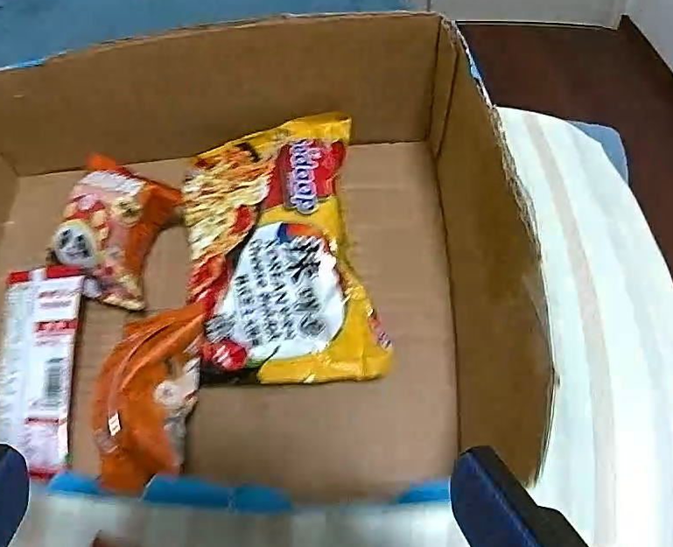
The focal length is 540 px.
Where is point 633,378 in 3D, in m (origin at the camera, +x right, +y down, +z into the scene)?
(0.197, 0.064, 0.313)

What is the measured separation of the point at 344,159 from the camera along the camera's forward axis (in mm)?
376

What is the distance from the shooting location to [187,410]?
284 millimetres

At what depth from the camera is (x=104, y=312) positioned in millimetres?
330

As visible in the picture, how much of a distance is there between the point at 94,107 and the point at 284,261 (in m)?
0.17

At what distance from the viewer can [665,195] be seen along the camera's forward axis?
1445 millimetres

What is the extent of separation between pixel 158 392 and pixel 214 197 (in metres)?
0.13

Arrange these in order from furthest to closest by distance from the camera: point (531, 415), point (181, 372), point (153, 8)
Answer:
point (153, 8) → point (181, 372) → point (531, 415)

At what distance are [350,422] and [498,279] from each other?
4.48 inches

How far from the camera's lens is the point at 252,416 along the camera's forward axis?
0.29 meters

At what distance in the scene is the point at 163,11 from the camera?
1014 mm

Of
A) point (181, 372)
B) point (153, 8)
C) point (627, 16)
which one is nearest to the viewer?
point (181, 372)

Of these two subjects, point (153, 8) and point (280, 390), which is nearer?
point (280, 390)

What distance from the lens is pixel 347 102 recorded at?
345 mm

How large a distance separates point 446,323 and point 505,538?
0.769ft

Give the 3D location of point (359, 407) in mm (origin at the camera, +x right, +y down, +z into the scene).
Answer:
(14, 75, 299)

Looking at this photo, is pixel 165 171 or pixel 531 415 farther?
pixel 165 171

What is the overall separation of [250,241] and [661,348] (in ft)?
0.92

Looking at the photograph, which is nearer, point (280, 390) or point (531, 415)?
point (531, 415)

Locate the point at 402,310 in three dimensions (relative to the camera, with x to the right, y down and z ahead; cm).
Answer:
(4.0, 2.2, 32.7)

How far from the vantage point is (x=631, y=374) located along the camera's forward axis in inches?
12.36

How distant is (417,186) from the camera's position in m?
0.37

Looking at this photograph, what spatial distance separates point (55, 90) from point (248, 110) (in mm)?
132
